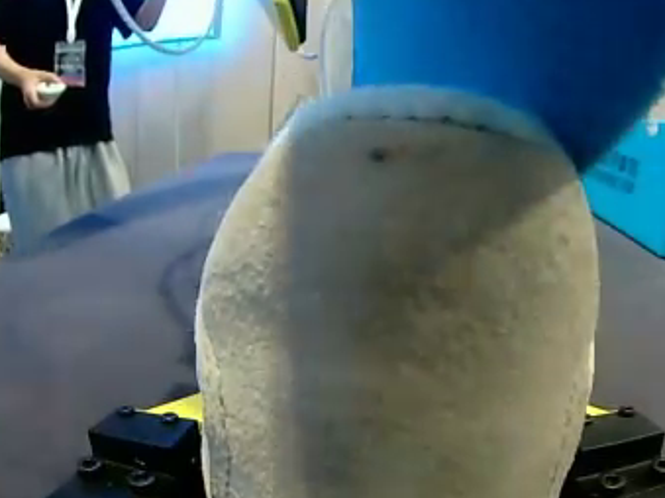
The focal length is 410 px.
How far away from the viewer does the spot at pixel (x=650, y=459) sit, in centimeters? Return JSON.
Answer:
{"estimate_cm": 6.1}
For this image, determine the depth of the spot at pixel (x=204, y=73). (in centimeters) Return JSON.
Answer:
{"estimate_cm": 185.2}
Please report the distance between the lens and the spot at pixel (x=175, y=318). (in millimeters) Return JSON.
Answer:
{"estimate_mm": 230}
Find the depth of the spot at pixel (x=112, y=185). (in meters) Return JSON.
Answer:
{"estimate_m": 1.060}
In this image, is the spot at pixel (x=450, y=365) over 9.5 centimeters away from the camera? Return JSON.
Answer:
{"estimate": false}
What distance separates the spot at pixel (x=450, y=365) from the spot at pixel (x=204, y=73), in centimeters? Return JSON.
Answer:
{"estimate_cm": 210.9}
